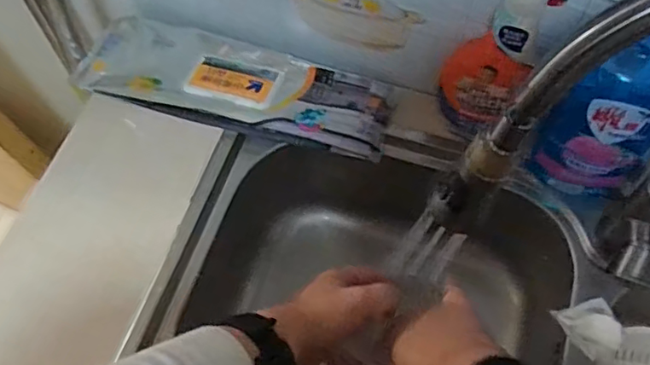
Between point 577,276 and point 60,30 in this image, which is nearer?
point 577,276

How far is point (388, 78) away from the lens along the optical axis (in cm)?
64.1

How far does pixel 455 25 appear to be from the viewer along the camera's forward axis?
0.556 metres

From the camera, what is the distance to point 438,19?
1.835 feet

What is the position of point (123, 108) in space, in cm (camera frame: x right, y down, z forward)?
(-23.0, -8.5, 68.0)

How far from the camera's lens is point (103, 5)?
2.349ft

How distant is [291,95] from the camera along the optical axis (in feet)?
2.126

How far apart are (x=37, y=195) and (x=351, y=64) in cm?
37.3

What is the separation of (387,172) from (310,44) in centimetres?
18.8

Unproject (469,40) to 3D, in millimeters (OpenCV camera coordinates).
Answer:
(144, -141, 562)

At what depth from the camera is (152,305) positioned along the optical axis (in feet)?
1.933

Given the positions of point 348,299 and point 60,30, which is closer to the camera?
point 348,299

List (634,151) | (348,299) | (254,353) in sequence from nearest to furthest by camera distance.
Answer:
1. (254,353)
2. (348,299)
3. (634,151)

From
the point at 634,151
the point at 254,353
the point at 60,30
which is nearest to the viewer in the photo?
the point at 254,353

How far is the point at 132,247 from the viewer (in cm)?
66.8

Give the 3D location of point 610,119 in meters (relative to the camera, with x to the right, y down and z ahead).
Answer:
(0.251, -0.055, 0.487)

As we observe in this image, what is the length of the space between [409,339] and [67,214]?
417mm

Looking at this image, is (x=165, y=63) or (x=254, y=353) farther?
(x=165, y=63)

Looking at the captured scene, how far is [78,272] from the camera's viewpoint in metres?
0.655

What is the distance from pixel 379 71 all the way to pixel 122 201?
0.328m

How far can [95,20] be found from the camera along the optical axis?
0.731 metres

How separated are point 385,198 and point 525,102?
42.5 centimetres

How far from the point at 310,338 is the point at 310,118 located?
0.266m
